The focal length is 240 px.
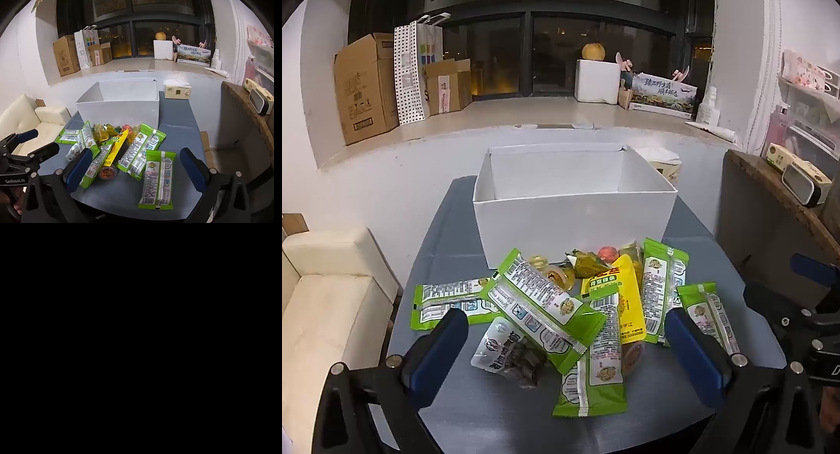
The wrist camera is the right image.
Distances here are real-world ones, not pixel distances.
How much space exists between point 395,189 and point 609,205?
2.049 ft

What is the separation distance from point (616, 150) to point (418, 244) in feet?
2.264

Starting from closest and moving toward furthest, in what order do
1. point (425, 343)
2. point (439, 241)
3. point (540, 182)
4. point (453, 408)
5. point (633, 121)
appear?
1. point (425, 343)
2. point (453, 408)
3. point (439, 241)
4. point (540, 182)
5. point (633, 121)

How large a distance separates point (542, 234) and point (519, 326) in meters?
0.128

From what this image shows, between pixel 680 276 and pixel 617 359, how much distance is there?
6.40 inches

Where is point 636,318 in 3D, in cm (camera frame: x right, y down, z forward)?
(8.4, 10.0, 23.9)

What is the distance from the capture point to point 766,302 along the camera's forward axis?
96 mm

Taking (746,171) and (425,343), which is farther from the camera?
(746,171)

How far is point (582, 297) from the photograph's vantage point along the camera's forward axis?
0.941 ft

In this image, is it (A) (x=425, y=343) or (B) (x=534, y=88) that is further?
(B) (x=534, y=88)

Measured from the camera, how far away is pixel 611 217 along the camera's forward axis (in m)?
0.326

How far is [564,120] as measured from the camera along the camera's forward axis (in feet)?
1.940

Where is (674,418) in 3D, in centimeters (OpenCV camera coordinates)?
(12.6, 21.3, 17.8)

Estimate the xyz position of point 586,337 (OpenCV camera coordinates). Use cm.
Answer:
(2.6, 11.5, 22.7)

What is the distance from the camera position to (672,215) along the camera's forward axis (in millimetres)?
484

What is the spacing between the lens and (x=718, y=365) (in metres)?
0.058

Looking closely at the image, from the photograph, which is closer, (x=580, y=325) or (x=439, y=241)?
(x=580, y=325)

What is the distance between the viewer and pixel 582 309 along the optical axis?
0.791 feet

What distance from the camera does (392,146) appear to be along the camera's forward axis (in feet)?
1.655

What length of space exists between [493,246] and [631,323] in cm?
20.8

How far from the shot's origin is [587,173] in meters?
0.503

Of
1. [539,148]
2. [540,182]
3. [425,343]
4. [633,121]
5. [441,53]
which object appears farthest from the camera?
[441,53]

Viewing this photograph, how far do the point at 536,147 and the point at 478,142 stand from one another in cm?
19.3
